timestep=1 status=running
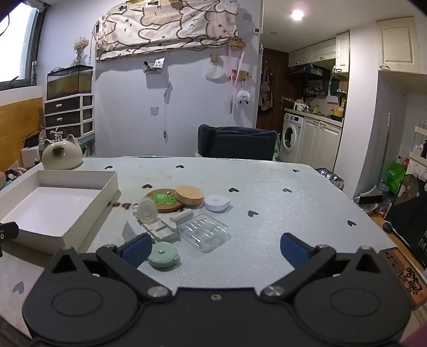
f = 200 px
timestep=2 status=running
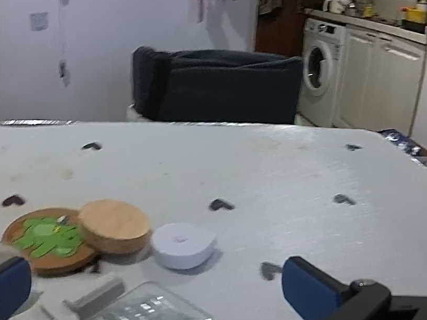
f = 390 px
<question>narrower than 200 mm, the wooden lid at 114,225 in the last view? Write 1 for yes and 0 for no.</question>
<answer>1</answer>
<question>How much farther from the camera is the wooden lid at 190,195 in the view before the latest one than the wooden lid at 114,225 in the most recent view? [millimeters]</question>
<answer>95 mm.</answer>
